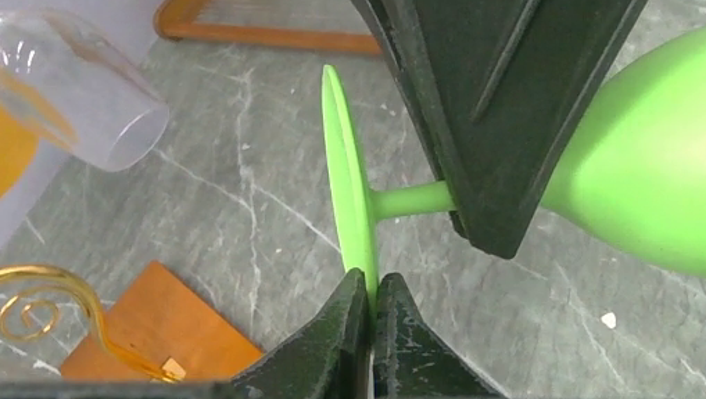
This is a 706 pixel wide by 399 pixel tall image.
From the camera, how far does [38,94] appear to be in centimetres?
34.8

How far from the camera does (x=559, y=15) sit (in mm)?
140

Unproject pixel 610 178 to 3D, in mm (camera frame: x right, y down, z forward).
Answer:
(66, -6, 149)

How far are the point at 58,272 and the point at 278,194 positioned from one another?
21.7 centimetres

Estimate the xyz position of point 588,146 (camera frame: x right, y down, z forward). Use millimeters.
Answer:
(62, -14, 152)

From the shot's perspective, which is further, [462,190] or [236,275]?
[236,275]

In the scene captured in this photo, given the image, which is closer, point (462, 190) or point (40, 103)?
point (462, 190)

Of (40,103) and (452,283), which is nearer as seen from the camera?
(40,103)

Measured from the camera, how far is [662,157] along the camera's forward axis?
14.1 cm

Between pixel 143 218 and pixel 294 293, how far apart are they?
215 mm

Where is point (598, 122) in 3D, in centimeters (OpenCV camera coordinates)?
(6.4, -2.0, 15.2)

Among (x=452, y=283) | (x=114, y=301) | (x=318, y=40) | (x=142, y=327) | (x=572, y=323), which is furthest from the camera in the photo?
(x=318, y=40)

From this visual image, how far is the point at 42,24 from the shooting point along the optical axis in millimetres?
340

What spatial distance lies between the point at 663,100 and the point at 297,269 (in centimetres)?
38.2

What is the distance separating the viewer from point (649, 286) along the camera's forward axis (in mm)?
367

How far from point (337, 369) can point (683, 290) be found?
0.344 metres

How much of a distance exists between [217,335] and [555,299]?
0.255 metres

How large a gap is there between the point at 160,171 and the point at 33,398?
2.088ft

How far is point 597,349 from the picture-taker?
360 millimetres

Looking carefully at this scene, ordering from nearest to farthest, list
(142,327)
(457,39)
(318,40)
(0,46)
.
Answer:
(457,39) → (0,46) → (142,327) → (318,40)

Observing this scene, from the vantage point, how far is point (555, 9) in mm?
140

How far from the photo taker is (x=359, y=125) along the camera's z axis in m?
0.558

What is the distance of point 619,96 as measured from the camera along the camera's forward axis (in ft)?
0.499
